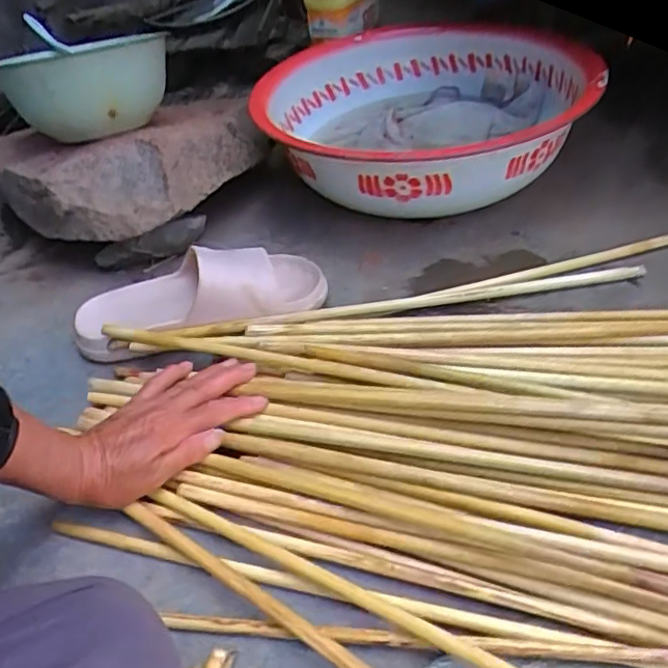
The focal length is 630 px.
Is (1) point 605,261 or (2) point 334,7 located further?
(2) point 334,7

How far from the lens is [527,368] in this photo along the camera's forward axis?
50.2 centimetres

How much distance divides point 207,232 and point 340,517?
0.416 m

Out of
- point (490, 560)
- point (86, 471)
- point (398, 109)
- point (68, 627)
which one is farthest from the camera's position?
point (398, 109)

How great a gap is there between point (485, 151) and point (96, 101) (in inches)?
17.75

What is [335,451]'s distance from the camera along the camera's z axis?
0.468 metres

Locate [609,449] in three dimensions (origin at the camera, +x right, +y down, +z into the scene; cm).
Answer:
(18.9, 7.9, 43.4)

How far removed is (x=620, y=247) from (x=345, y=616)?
1.490ft

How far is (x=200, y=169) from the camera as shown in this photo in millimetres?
736

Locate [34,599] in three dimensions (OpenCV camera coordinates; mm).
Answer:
(-144, 127, 304)

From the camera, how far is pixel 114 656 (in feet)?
0.925

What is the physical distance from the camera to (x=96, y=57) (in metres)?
0.688

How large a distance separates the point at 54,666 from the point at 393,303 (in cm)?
40.9

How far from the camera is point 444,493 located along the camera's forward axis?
0.431 metres

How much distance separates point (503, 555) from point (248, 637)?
0.168 meters

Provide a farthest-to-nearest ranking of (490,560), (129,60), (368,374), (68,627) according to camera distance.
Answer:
1. (129,60)
2. (368,374)
3. (490,560)
4. (68,627)

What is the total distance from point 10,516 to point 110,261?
0.319m

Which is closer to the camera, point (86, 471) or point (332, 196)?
point (86, 471)

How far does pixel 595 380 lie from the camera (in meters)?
0.486

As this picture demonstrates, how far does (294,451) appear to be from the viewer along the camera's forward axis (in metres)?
0.477

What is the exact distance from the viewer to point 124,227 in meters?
0.666

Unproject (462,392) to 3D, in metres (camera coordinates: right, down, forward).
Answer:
(0.095, 0.043, 0.469)

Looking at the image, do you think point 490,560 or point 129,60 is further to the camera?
point 129,60
